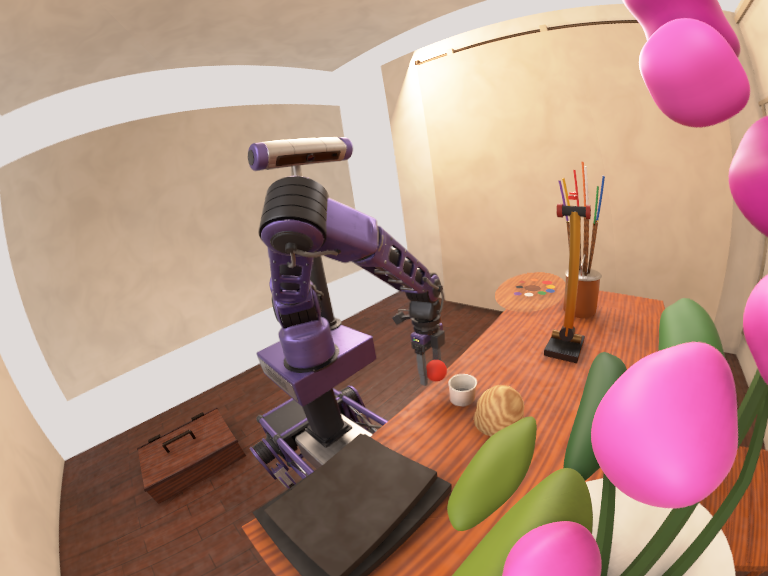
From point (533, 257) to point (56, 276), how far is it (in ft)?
15.30

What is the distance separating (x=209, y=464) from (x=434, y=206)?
286.6 cm

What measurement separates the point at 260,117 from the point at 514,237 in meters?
3.34

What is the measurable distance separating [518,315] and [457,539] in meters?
0.85

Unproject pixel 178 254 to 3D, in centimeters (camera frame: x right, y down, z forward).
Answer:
(-231.9, -37.8, 275.8)

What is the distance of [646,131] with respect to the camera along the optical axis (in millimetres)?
1229

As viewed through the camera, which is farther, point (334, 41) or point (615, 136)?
point (334, 41)

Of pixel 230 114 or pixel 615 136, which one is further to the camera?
pixel 230 114

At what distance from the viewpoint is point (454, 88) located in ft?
6.93

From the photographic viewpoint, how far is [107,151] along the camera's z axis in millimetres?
1900

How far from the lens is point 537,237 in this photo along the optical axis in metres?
2.14

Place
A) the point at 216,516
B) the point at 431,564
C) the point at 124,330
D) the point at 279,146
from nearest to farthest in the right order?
the point at 431,564, the point at 279,146, the point at 216,516, the point at 124,330

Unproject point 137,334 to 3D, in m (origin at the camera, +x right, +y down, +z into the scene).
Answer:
(-2.764, 0.521, 2.472)

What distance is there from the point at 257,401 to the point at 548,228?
8.443 feet

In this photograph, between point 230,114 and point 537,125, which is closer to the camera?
point 537,125

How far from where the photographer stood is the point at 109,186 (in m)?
2.02

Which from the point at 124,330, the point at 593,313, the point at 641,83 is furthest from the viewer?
the point at 124,330

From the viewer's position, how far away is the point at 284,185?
358 millimetres

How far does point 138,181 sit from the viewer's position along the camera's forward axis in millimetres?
2259

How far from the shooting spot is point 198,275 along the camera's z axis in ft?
9.74

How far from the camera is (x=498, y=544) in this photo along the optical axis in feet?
0.30

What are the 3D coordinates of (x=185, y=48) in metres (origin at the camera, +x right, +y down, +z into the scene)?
(-2.140, -2.582, 1.906)

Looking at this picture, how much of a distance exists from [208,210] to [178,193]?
430 mm
